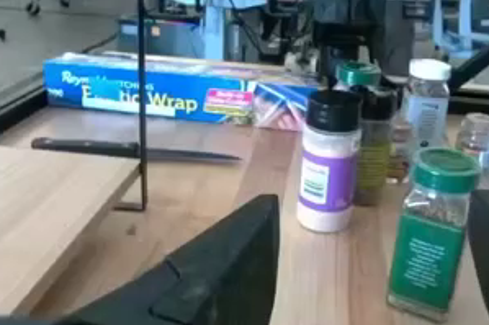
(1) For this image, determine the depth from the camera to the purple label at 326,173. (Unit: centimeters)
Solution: 41.8 centimeters
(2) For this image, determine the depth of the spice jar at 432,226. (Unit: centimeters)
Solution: 32.3 centimeters
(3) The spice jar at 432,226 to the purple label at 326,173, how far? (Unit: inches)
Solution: 4.6 inches
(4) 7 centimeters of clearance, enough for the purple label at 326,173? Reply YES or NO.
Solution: YES
